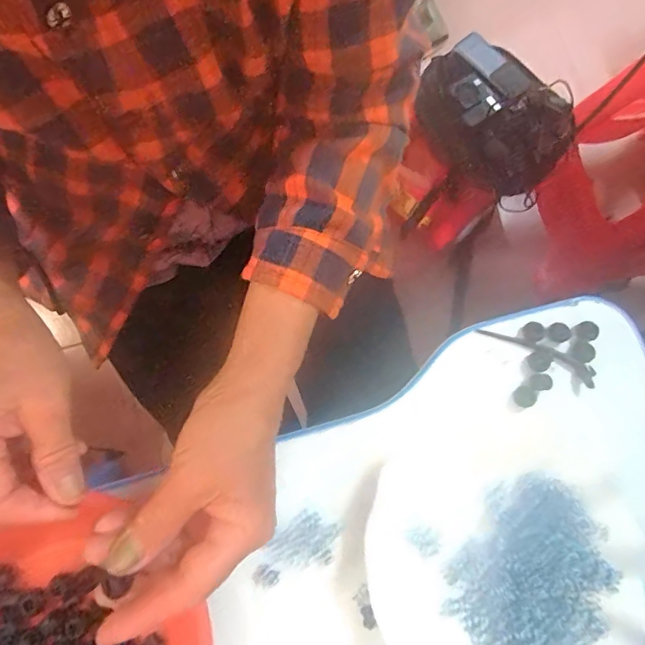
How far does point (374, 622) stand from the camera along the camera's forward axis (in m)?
0.36

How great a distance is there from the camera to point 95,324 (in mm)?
468

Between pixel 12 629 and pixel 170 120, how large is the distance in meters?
0.34

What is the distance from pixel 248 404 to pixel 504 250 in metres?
0.98

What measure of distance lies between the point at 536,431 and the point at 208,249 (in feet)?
0.99

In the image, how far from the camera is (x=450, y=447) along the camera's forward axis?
389 millimetres

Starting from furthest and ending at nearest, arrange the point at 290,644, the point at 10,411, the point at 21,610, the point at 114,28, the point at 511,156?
the point at 511,156 > the point at 290,644 > the point at 21,610 > the point at 10,411 > the point at 114,28

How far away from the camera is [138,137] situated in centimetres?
29.1

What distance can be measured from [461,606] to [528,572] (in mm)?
51

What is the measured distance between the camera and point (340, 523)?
1.214 feet

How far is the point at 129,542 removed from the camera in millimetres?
266

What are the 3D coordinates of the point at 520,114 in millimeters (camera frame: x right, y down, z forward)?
(308, -331, 748)

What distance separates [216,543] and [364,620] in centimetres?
14.8

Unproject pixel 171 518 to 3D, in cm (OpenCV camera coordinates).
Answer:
(-8.0, 10.0, 26.9)

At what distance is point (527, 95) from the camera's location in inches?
28.97

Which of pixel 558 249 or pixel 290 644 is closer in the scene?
pixel 290 644

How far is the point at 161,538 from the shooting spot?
26.9 cm

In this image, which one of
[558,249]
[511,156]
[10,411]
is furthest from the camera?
[558,249]

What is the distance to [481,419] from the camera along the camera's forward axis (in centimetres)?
39.3

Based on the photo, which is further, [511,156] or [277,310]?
[511,156]

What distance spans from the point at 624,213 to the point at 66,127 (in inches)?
48.07

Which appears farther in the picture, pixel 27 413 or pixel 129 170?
pixel 129 170

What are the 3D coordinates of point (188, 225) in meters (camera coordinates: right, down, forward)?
(-0.114, -0.085, 0.401)
